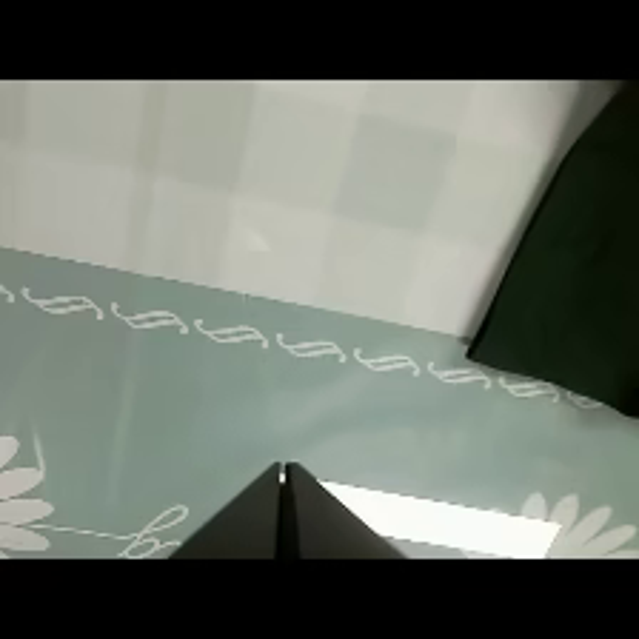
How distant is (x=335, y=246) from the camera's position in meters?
0.284

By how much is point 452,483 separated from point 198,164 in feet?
0.698

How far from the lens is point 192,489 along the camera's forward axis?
13.24 inches

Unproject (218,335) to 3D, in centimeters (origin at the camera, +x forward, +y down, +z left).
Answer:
(29.6, -0.9, 2.7)

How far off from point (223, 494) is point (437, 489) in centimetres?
11.5

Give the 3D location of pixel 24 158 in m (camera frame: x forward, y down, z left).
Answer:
(0.254, -0.076, 0.098)

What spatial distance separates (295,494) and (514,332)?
0.598 ft

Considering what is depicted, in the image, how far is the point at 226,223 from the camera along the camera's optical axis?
0.275 m

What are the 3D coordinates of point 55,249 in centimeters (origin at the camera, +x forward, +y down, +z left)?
(27.1, -4.4, 9.2)

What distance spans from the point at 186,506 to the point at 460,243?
189 millimetres

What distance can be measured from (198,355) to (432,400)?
0.389 feet

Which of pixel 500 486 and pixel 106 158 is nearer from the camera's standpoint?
pixel 106 158

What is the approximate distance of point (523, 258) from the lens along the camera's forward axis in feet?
0.959

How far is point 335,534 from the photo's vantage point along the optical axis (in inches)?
5.60

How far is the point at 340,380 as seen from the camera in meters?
0.315

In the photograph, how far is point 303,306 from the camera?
0.295 metres

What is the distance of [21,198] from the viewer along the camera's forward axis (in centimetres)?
26.1

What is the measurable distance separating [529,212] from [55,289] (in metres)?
0.208

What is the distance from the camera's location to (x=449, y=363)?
12.48 inches
